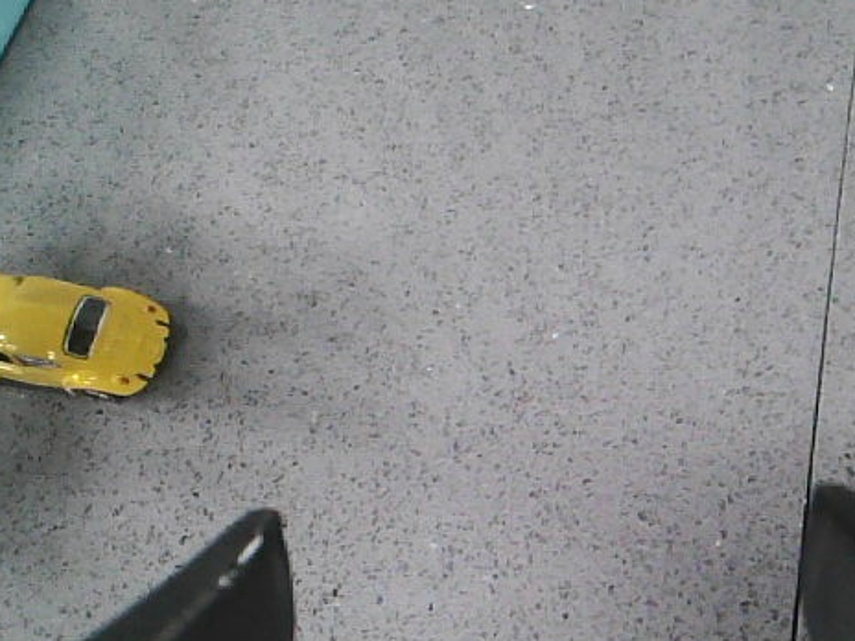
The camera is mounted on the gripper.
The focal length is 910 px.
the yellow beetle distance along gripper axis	9.5 inches
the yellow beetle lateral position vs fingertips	8.0 inches left
